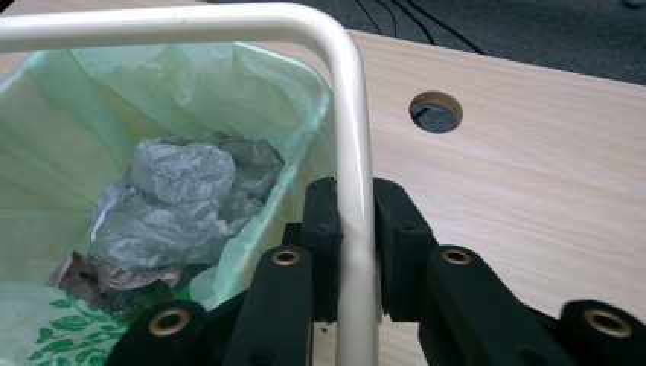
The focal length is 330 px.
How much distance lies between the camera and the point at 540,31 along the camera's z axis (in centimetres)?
120.1

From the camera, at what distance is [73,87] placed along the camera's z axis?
0.19m

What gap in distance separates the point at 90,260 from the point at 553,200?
1.080ft

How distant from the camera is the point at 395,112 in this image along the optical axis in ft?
1.04

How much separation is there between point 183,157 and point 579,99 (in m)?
0.35

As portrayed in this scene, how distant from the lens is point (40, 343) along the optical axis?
0.11 metres

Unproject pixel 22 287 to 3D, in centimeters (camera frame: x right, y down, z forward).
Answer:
(-11.7, 4.1, 12.9)

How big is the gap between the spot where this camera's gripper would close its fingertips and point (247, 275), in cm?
4.1

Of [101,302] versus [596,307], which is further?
[101,302]

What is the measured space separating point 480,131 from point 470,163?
3.6cm

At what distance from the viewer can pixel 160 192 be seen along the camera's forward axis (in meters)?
0.18

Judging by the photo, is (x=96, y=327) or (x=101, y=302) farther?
(x=101, y=302)

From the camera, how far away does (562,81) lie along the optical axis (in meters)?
0.32

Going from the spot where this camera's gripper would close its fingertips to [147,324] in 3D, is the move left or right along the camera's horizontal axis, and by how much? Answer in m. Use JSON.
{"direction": "left", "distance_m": 0.037}

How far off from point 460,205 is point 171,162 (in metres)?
0.22

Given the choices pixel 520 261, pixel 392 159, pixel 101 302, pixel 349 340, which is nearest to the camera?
pixel 349 340

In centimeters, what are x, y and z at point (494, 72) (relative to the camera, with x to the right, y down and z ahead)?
(17.3, -11.1, 33.1)

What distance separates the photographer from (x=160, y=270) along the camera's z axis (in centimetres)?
16.3

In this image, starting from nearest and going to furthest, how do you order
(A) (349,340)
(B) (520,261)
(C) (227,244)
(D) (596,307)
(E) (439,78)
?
1. (D) (596,307)
2. (A) (349,340)
3. (C) (227,244)
4. (B) (520,261)
5. (E) (439,78)

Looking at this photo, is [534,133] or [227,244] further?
[534,133]

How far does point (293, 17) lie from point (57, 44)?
0.260 feet

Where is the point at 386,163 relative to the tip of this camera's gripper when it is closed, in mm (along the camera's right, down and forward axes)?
(48, -23, 182)

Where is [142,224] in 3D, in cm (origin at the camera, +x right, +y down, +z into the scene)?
(-8.7, 2.0, 16.0)

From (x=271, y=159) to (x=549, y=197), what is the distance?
0.23 metres

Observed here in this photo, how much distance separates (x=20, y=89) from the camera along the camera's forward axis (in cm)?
16.8

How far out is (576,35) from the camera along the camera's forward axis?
118.1 centimetres

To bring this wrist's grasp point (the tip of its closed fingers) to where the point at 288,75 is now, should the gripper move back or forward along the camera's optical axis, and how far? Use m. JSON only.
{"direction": "forward", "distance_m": 0.048}
